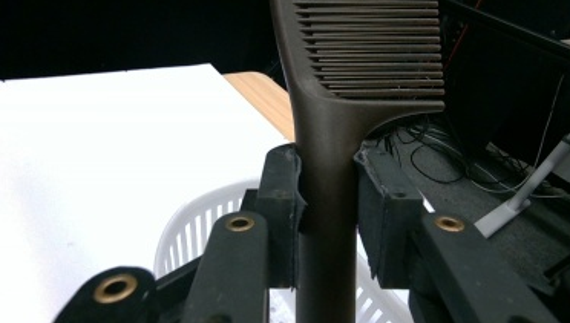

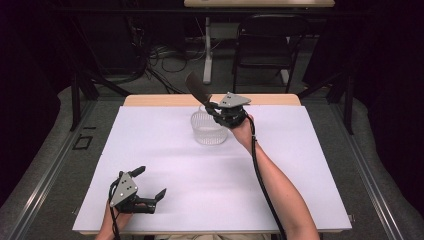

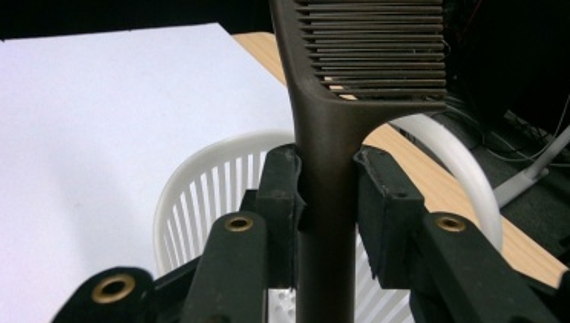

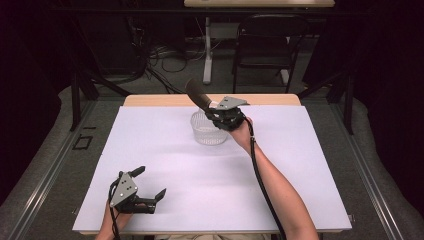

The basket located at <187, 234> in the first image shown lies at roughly 18 cm from the camera.
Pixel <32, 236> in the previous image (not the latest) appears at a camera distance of 21 cm.
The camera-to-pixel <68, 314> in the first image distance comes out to 5 cm.
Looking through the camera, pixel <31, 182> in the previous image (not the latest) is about 24 cm away.
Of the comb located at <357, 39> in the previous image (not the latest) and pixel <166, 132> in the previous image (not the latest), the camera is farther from pixel <166, 132> in the previous image (not the latest).
